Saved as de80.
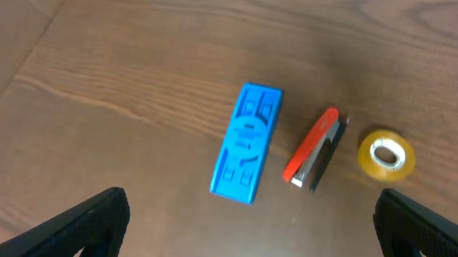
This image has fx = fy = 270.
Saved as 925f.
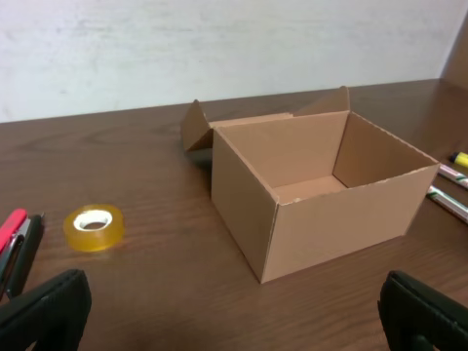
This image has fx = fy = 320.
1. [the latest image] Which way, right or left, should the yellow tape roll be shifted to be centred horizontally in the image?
Right.
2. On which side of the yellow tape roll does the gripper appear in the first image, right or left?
Left.
